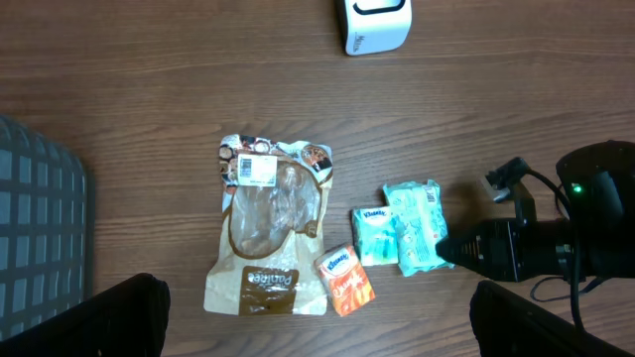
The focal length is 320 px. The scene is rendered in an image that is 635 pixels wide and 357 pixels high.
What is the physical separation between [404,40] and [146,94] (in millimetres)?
384

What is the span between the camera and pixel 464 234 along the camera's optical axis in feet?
1.259

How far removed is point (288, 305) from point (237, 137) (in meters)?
0.226

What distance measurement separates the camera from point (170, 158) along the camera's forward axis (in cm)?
43.6

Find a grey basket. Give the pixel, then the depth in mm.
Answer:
(34, 228), 290 mm

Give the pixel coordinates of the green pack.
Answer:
(419, 223)

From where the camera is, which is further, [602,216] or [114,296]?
[602,216]

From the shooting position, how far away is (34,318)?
11.24 inches

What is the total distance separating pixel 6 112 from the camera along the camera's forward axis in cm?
42.8

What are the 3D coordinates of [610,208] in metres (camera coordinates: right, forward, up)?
(0.238, 0.260, -0.024)

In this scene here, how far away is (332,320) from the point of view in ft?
1.388

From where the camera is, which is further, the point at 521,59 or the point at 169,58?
the point at 521,59

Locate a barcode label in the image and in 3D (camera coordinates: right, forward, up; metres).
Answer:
(256, 170), at (-0.080, 0.409, 0.012)

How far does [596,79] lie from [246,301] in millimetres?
621

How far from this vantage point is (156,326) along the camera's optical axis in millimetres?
97

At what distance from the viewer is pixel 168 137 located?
1.443ft

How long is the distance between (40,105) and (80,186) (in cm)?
15.5

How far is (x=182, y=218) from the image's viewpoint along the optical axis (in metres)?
0.426

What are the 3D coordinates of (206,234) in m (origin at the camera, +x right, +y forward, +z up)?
(-0.149, 0.426, -0.073)

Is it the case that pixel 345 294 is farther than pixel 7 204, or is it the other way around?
pixel 345 294
